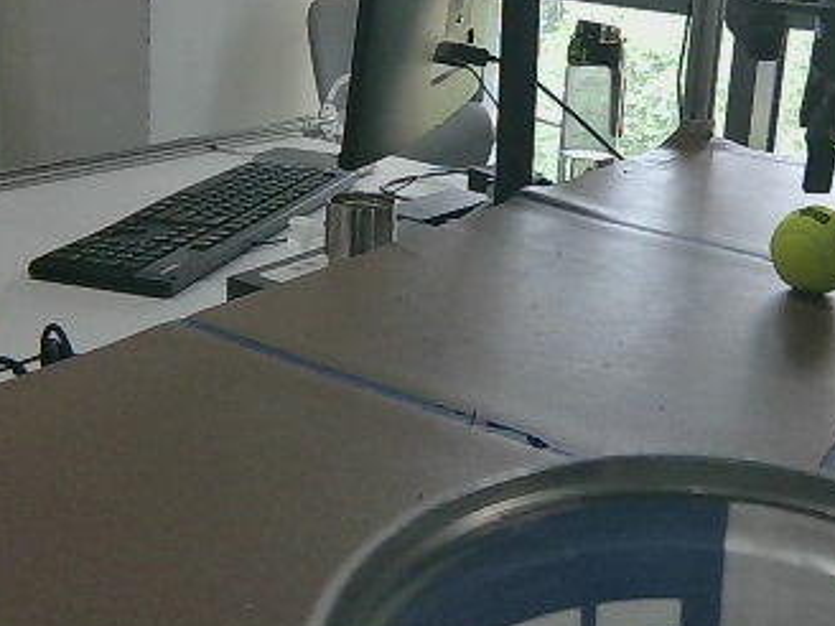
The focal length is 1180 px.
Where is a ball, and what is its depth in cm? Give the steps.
Location: (808, 258)
Opposite edges: (794, 213), (831, 291)
Size in pixels = √((831 - 794)² + (291 - 213)²) = 86 px
Actual size ≈ 6.3 cm
Depth = focal length × actual size / size in pixels = 1180 × 6.3 / 86 = 86.4 cm
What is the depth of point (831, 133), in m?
0.81
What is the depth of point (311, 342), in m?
0.73
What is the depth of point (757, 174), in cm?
127.8
